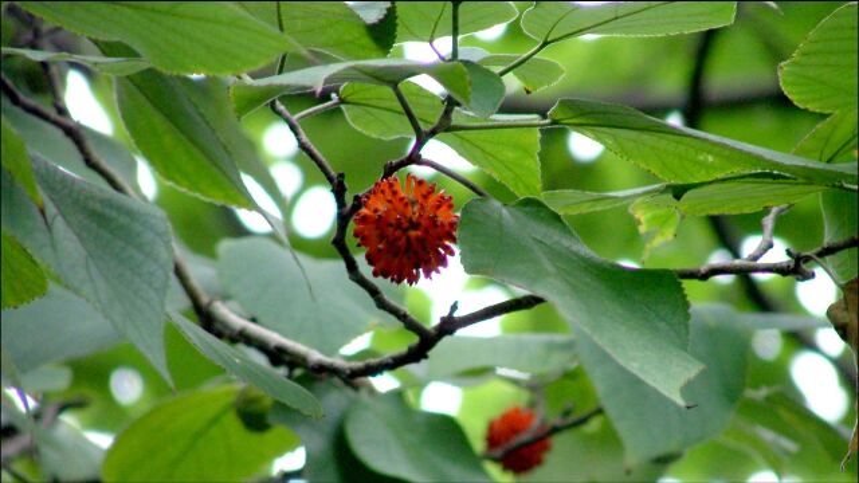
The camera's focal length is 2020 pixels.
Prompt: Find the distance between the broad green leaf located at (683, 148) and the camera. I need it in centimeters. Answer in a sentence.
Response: Its depth is about 53 cm.

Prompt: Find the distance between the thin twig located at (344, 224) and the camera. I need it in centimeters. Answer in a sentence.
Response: Its depth is about 54 cm.

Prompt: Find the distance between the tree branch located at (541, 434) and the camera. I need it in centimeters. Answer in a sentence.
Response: Its depth is about 80 cm.

